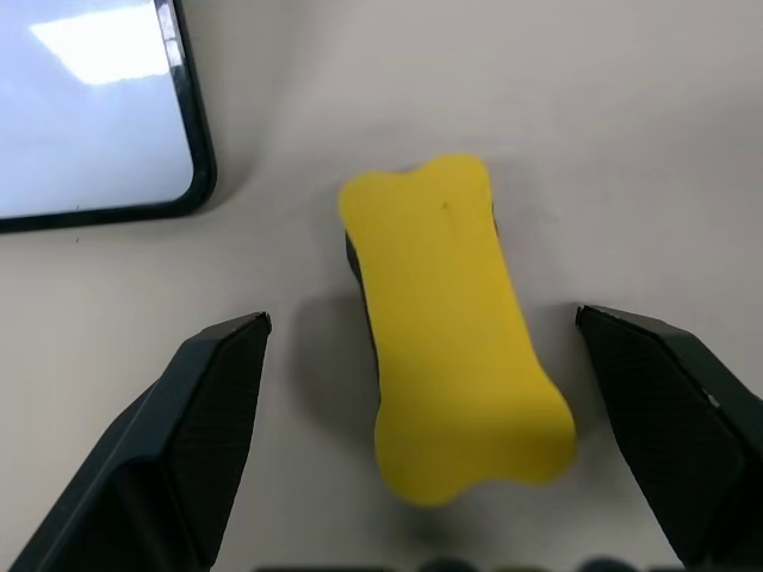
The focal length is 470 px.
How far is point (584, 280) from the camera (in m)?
0.110
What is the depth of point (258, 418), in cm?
10.8
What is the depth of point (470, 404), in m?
0.089
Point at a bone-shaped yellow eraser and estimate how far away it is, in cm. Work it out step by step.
Position in the image: (472, 411)
Endpoints: (419, 169), (483, 481)
Size in pixels = sqrt((483 - 419)**2 + (481 - 169)**2) = 318 px
True size ~ 6.3 cm
Depth = focal length * true size / size in pixels = 470 * 6.3 / 318 = 9.3 cm
